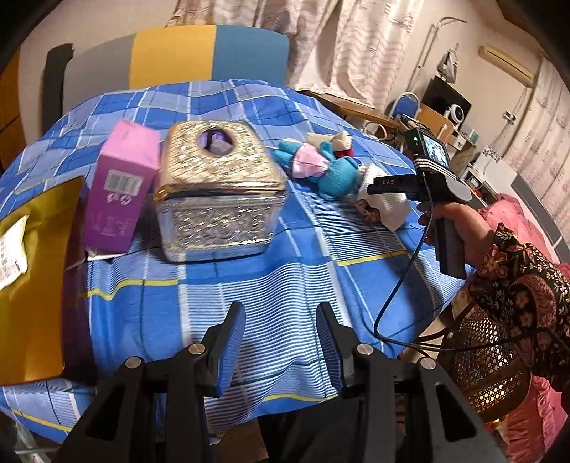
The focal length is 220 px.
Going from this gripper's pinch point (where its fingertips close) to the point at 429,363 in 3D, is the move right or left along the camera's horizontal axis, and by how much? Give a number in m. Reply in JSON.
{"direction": "right", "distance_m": 0.058}

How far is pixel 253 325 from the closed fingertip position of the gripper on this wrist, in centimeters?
6.9

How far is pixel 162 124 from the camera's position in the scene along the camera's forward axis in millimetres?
470

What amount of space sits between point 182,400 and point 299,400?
0.563ft

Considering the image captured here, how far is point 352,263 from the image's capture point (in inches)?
10.78

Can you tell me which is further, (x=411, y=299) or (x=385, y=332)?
(x=411, y=299)

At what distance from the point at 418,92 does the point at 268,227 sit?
2367 mm

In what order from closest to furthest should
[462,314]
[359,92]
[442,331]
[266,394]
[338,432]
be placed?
1. [266,394]
2. [338,432]
3. [462,314]
4. [442,331]
5. [359,92]

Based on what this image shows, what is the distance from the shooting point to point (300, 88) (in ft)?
3.31

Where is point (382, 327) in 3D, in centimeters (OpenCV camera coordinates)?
(11.9, 9.2, 22.4)

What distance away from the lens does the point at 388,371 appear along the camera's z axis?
0.202ft

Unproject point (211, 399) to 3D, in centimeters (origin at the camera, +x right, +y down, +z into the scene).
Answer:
(-5.2, 11.5, 13.1)

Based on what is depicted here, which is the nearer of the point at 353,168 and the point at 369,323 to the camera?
the point at 369,323

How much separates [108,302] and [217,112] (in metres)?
0.62

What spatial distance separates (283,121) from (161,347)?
615 mm

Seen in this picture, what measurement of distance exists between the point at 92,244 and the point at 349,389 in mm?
258

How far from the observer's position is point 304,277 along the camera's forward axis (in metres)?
0.23

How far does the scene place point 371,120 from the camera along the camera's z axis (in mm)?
957

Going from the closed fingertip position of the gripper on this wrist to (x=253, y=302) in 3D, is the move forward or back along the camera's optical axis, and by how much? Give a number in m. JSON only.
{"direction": "forward", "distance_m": 0.076}

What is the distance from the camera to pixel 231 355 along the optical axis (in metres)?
0.09

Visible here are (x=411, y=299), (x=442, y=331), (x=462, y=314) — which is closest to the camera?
(x=411, y=299)

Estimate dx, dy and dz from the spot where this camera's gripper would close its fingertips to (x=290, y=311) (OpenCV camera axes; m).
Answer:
(0.010, 0.023, 0.065)

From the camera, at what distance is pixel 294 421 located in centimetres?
19.6

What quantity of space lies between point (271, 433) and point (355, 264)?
0.25 metres

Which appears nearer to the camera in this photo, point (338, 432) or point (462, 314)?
point (338, 432)

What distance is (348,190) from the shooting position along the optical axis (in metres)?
0.35

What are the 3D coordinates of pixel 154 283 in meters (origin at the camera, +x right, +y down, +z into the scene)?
(-0.124, 0.034, 0.189)
